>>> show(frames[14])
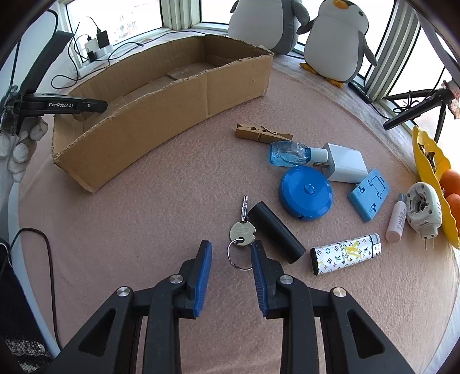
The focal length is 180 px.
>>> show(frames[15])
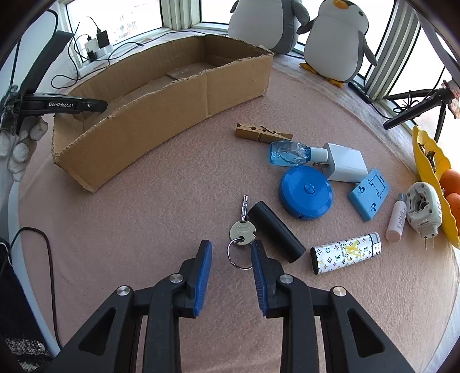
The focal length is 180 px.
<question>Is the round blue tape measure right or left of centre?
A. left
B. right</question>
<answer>B.</answer>
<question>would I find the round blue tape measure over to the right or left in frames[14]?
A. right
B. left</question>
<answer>A.</answer>
